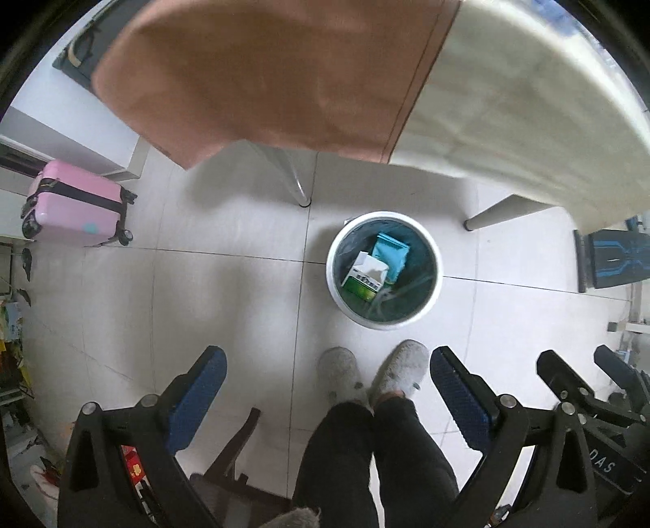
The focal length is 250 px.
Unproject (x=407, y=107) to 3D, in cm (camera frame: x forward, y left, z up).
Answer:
(19.8, -8.3, 16.9)

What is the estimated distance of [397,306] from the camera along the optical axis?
0.580 metres

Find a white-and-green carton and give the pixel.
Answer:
(364, 276)

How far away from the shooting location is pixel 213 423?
0.757m

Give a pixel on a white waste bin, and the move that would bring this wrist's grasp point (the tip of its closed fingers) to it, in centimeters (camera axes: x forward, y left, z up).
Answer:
(435,284), offset (35.5, -23.2, 1.5)

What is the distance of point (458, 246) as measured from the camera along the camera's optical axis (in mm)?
739

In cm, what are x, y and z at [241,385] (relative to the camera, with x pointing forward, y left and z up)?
(75.8, 28.8, -37.8)

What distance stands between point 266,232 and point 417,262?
0.469m

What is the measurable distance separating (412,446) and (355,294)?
39.5 centimetres

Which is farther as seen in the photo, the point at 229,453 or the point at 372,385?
the point at 372,385

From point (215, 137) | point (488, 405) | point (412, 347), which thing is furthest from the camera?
point (412, 347)

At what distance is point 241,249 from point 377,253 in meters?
0.434

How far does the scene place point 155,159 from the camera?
816 mm

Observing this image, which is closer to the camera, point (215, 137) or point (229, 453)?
point (215, 137)

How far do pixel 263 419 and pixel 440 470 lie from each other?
63.1 centimetres

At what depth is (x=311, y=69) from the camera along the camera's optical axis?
16.1 centimetres

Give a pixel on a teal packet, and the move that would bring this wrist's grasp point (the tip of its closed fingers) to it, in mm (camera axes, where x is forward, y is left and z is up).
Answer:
(392,253), offset (465, -165, 88)

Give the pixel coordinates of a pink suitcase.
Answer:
[75, 202]

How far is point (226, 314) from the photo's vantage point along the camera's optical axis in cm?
76.7

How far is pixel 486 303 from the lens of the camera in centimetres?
72.9

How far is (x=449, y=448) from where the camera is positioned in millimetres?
718

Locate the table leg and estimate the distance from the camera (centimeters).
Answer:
(298, 185), 56.8 centimeters
